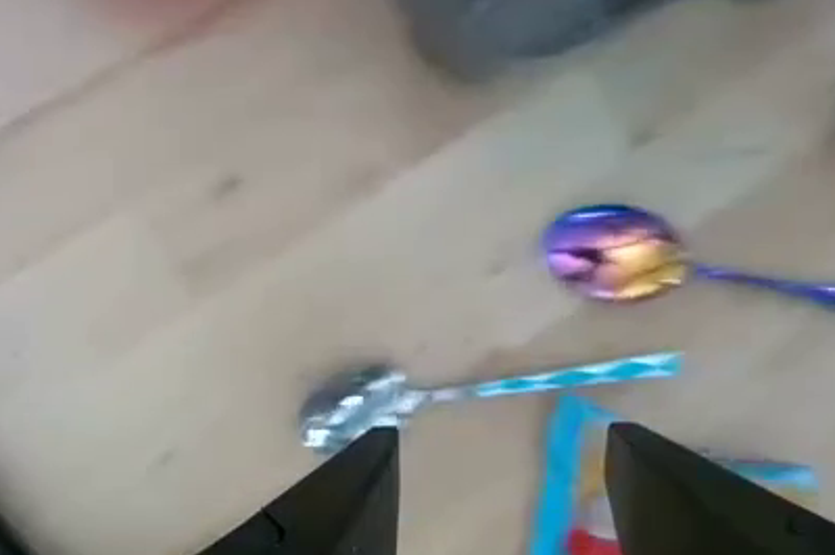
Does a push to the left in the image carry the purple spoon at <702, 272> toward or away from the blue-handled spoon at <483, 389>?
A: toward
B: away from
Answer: A
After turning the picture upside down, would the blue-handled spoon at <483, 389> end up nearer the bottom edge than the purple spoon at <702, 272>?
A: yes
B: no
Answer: B
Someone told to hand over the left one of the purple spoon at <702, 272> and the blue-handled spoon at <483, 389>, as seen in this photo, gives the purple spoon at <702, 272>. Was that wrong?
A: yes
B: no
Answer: A
